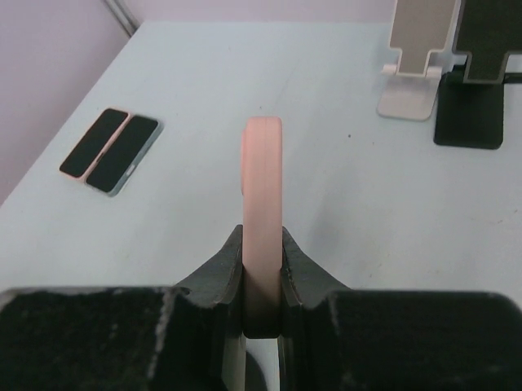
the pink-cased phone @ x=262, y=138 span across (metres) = 0.012
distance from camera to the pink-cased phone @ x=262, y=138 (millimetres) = 100
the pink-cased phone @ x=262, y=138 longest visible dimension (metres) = 0.067
